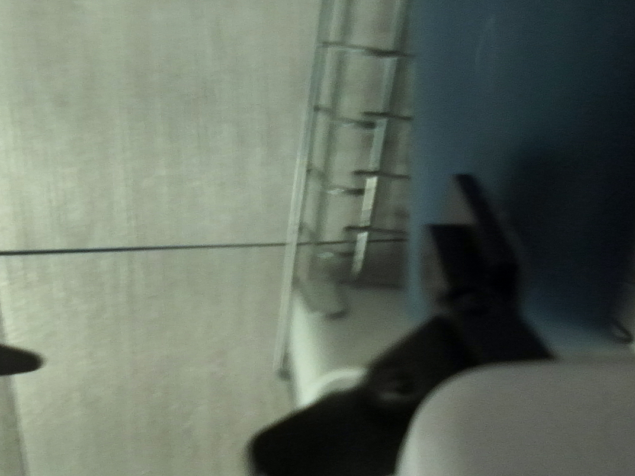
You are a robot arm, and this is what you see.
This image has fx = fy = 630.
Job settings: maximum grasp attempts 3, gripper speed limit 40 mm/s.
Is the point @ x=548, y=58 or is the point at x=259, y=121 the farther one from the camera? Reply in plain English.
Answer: Comparing the point at x=259, y=121 and the point @ x=548, y=58, the more distant object is the point at x=259, y=121.
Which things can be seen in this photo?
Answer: A ladder-like metal frame, a large blue panel or cloth, a black gripper-like part, a rounded pale object and a thin dark line are in view.
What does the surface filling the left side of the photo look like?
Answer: It is a plain, pale greyish surface with faint streaks and a thin dark line across it.
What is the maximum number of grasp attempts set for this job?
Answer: 3 attempts
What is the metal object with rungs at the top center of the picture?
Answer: A metal rack or ladder
